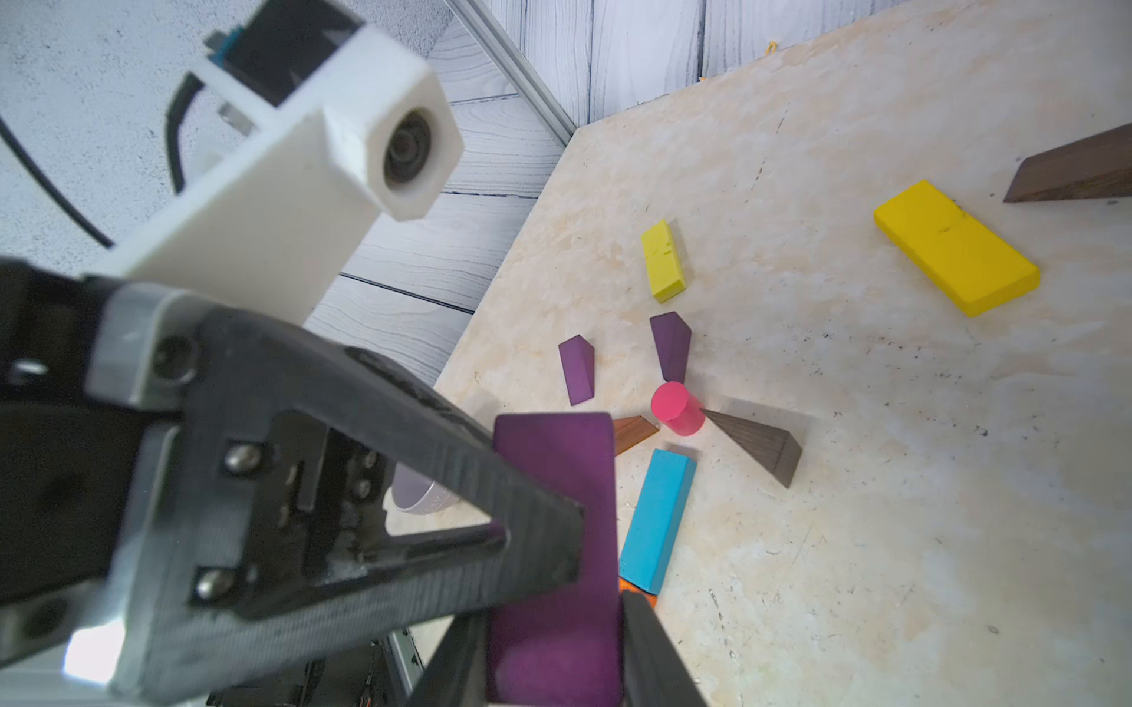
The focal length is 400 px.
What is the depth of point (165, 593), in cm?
6.4
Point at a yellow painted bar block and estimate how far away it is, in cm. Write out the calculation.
Position in the image: (968, 261)
Edges: (902, 192), (1010, 299)
Apparent span = √((1010 - 902)² + (299 - 192)²) = 152 px
Physical span ≈ 8.6 cm
Depth = focal length × physical span / apparent span = 400 × 8.6 / 152 = 22.6 cm
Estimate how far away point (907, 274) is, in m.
0.25
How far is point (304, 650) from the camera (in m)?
0.07
